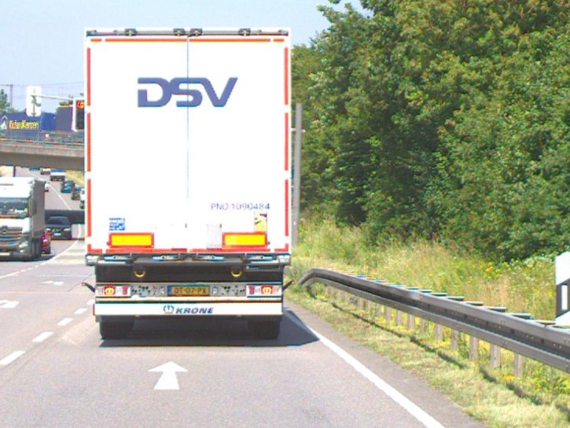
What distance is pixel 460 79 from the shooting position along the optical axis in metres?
74.0

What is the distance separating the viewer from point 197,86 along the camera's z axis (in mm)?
32862

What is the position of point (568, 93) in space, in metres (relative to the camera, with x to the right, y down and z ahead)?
(5.63, -2.38, 53.79)

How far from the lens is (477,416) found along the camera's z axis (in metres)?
21.1

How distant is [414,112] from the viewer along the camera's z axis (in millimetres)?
76632

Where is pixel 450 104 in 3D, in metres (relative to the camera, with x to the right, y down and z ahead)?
(4.28, -2.81, 69.58)

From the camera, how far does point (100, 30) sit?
32.9 metres

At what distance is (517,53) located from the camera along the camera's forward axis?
68.6 meters

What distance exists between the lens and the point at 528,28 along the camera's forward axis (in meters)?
68.3

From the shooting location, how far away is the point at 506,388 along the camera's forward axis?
23.9 m

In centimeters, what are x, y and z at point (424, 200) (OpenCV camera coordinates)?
(408, -39, 7905)

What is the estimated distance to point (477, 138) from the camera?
69546mm
